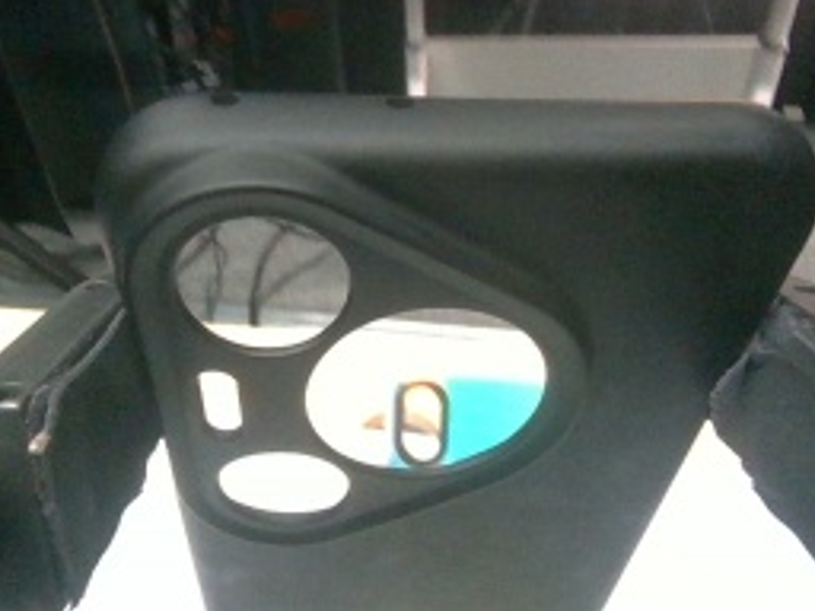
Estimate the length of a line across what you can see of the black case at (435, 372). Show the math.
Real size: about 6.7 cm
Edges: (151, 372), (724, 372)
Apparent size = 724 - 151 = 573 px
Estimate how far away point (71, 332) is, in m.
0.077
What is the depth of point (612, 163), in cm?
6.8
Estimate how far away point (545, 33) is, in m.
1.725
